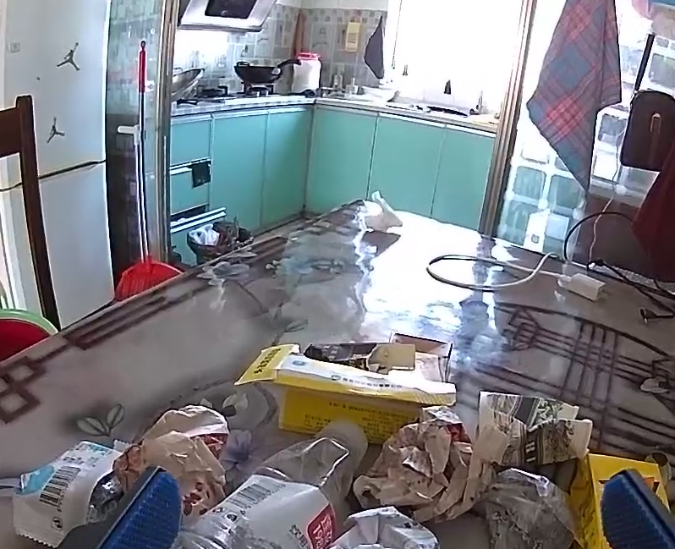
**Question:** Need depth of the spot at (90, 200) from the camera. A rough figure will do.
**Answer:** 185 cm.

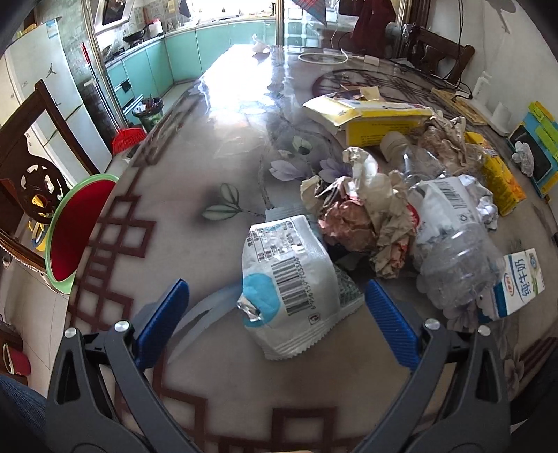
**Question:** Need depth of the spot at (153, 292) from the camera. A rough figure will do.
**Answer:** 13 cm.

